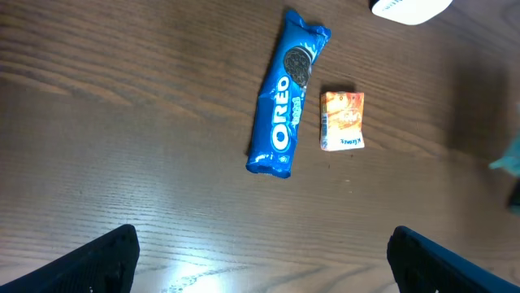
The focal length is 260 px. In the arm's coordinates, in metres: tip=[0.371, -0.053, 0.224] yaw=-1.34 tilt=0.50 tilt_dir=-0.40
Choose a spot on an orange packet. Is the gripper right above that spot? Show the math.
Orange packet: pixel (342, 104)
Where the gripper would land: (201, 163)
Gap right in the image ≈ 0.171 m
Gap up in the image ≈ 0.075 m
Image right, in the arm's axes = (cos(yaw), sin(yaw)) = (cos(-1.34), sin(-1.34)) = (0.229, -0.973)
Image up, in the arm's axes = (-sin(yaw), cos(yaw)) = (0.973, 0.229)
Move = gap right × image right + gap up × image up = 0.171 × (0.229, -0.973) + 0.075 × (0.973, 0.229) = (0.112, -0.149) m
Target = tip + move = (0.371, -0.053) + (0.112, -0.149) = (0.483, -0.202) m
Distance to move = √(0.112² + (-0.149)²) = 0.186 m
Lined up (within 0.02 m)? 0.186 ≥ 0.02, so no
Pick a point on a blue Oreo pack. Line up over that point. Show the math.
Blue Oreo pack: pixel (304, 40)
Where the gripper would land: (201, 163)
Gap right in the image ≈ 0.116 m
Gap up in the image ≈ 0.147 m
Image right, in the arm's axes = (cos(yaw), sin(yaw)) = (cos(-1.34), sin(-1.34)) = (0.229, -0.973)
Image up, in the arm's axes = (-sin(yaw), cos(yaw)) = (0.973, 0.229)
Move = gap right × image right + gap up × image up = 0.116 × (0.229, -0.973) + 0.147 × (0.973, 0.229) = (0.170, -0.079) m
Target = tip + move = (0.371, -0.053) + (0.170, -0.079) = (0.541, -0.132) m
Distance to move = √(0.170² + (-0.079)²) = 0.187 m
Lined up to begin with (within 0.02 m)? 0.187 ≥ 0.02, so no
